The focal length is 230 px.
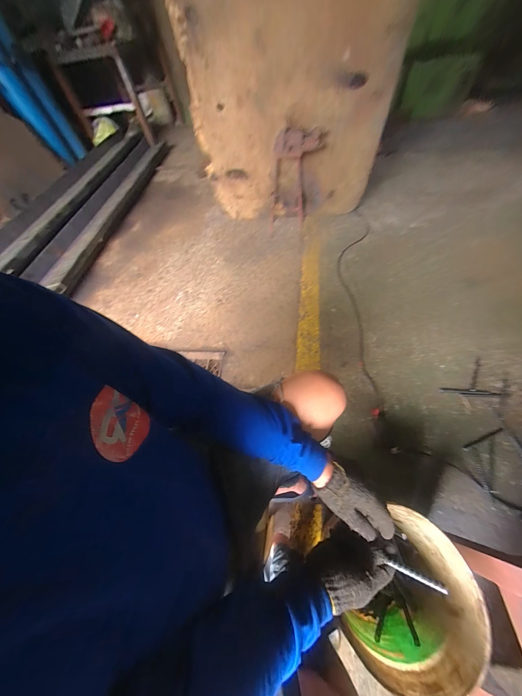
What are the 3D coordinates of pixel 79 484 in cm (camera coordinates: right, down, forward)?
(-21.6, 16.3, 27.0)

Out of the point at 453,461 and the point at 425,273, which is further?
the point at 425,273

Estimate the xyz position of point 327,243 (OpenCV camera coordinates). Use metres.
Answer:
(0.476, -0.752, 1.628)

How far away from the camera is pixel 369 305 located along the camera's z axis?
1.258 metres

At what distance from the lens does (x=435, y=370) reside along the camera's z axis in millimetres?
1048

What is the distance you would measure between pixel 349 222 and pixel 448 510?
1.779 m

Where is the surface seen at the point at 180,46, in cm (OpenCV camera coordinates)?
(-34.7, -129.2, 97.2)

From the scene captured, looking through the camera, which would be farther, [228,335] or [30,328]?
[228,335]

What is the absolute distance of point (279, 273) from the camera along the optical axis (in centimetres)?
145.0

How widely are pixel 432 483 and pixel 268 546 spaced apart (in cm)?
62.8

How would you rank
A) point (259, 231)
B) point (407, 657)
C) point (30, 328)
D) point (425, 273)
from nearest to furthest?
1. point (30, 328)
2. point (407, 657)
3. point (425, 273)
4. point (259, 231)

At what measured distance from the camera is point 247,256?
1.553 m

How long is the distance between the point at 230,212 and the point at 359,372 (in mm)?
1553

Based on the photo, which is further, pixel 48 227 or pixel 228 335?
pixel 48 227

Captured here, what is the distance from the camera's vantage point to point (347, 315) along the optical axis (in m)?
1.232

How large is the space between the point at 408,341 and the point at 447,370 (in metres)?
0.201

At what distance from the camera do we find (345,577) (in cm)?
36.1

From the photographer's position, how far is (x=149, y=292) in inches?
59.46

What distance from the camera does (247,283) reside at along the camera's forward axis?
142.3 cm

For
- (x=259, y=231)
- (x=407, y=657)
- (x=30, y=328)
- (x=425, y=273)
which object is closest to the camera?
(x=30, y=328)

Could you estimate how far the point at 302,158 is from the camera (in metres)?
1.478

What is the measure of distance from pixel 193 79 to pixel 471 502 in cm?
209.5

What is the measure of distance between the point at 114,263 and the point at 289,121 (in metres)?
1.469
